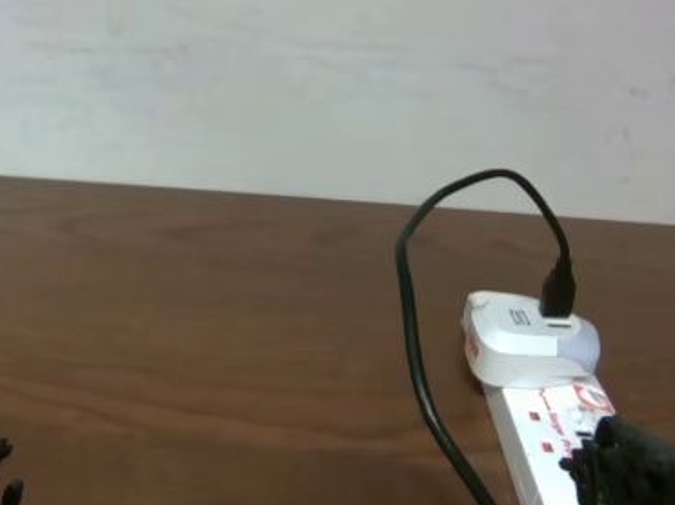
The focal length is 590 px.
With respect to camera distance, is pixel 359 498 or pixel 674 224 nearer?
pixel 359 498

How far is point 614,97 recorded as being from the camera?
58.5 cm

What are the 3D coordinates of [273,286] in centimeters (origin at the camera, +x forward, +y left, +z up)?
(46.3, 5.1, -2.7)

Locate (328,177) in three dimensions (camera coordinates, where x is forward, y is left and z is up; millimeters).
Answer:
(620, 11, 78)

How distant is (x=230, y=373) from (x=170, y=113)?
0.325 m

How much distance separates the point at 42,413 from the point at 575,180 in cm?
53.4

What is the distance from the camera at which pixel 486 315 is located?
0.351 meters

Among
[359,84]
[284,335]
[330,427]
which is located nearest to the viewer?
[330,427]

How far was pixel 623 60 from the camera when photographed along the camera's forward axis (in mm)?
569

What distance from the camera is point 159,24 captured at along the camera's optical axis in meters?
0.548

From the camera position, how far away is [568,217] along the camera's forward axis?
64.1cm

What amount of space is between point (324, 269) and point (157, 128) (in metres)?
0.246

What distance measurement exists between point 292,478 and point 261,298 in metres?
0.170

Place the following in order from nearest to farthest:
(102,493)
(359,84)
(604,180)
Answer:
(102,493) → (359,84) → (604,180)

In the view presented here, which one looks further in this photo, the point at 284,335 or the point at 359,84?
the point at 359,84

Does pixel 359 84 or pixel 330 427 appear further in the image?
pixel 359 84

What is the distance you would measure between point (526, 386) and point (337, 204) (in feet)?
1.047

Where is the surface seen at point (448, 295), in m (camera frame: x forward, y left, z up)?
(0.472, -0.085, -0.034)

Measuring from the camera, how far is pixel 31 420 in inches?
12.40

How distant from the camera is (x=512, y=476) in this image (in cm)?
31.4

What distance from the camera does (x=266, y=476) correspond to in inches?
11.74

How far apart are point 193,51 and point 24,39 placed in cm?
16.7

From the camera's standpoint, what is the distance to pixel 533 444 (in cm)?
30.5
